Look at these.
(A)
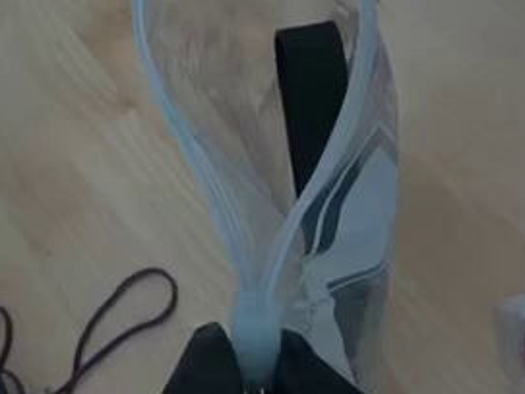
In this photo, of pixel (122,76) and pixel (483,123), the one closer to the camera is pixel (483,123).
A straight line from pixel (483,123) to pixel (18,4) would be 26.9cm long.
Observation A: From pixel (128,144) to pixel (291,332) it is 23.4cm.
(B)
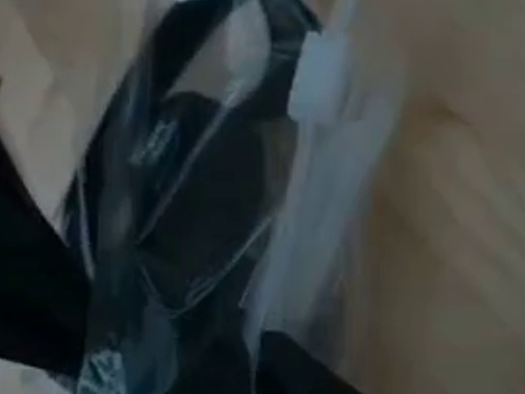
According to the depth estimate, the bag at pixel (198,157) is 15.7cm from the camera.
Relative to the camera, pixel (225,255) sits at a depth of 14.5cm.
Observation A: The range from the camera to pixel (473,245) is 26.7cm.
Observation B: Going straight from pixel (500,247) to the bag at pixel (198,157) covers 7.2cm.
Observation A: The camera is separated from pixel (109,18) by 35.5cm.
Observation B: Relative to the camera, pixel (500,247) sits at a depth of 12.0cm.
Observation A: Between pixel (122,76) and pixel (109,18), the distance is 4.1cm.
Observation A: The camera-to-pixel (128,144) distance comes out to 31.8cm.
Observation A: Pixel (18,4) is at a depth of 37.3cm.
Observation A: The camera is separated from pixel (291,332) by 10.1cm.
